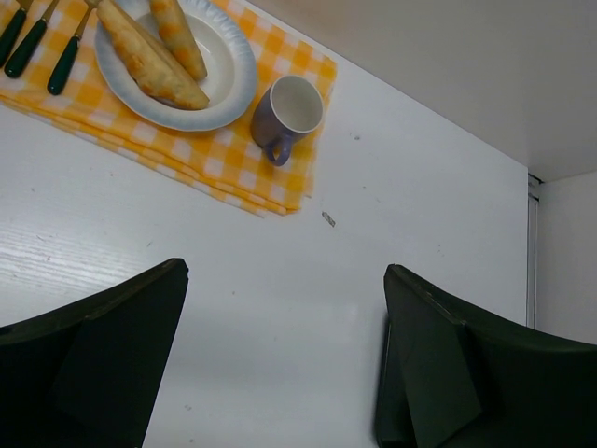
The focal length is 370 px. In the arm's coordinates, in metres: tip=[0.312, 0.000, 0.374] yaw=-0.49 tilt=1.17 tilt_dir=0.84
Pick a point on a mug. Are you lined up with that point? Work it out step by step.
Mug: pixel (289, 112)
Spot straight below the gripper: (155, 295)
Gap right in the picture ≈ 0.158 m
Gap up in the picture ≈ 0.271 m
Picture right, in the arm's axes = (cos(yaw), sin(yaw)) = (cos(-0.49), sin(-0.49)) = (0.882, -0.471)
Picture up, in the arm's axes = (-sin(yaw), cos(yaw)) = (0.471, 0.882)
Move = gap right · picture right + gap up · picture up = 0.158 · (0.882, -0.471) + 0.271 · (0.471, 0.882) = (0.267, 0.165) m
New position = tip + move = (0.312, 0.000) + (0.267, 0.165) = (0.579, 0.165) m
Distance to move = √(0.267² + 0.165²) = 0.314 m
Lined up (within 0.02 m)? 0.314 ≥ 0.02, so no
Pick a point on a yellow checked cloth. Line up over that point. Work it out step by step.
Yellow checked cloth: pixel (220, 162)
Spot straight below the gripper: (155, 295)
Gap right in the picture ≈ 0.068 m
Gap up in the picture ≈ 0.186 m
Picture right, in the arm's axes = (cos(yaw), sin(yaw)) = (cos(-0.49), sin(-0.49)) = (0.882, -0.471)
Picture up, in the arm's axes = (-sin(yaw), cos(yaw)) = (0.471, 0.882)
Move = gap right · picture right + gap up · picture up = 0.068 · (0.882, -0.471) + 0.186 · (0.471, 0.882) = (0.148, 0.132) m
New position = tip + move = (0.312, 0.000) + (0.148, 0.132) = (0.460, 0.132) m
Distance to move = √(0.148² + 0.132²) = 0.198 m
Lined up before moving (within 0.02 m)? 0.198 ≥ 0.02, so no
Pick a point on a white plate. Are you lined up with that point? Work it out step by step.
White plate: pixel (229, 84)
Spot straight below the gripper: (155, 295)
Gap right in the picture ≈ 0.068 m
Gap up in the picture ≈ 0.299 m
Picture right, in the arm's axes = (cos(yaw), sin(yaw)) = (cos(-0.49), sin(-0.49)) = (0.882, -0.471)
Picture up, in the arm's axes = (-sin(yaw), cos(yaw)) = (0.471, 0.882)
Move = gap right · picture right + gap up · picture up = 0.068 · (0.882, -0.471) + 0.299 · (0.471, 0.882) = (0.201, 0.232) m
New position = tip + move = (0.312, 0.000) + (0.201, 0.232) = (0.513, 0.232) m
Distance to move = √(0.201² + 0.232²) = 0.307 m
Lined up (within 0.02 m)? 0.307 ≥ 0.02, so no
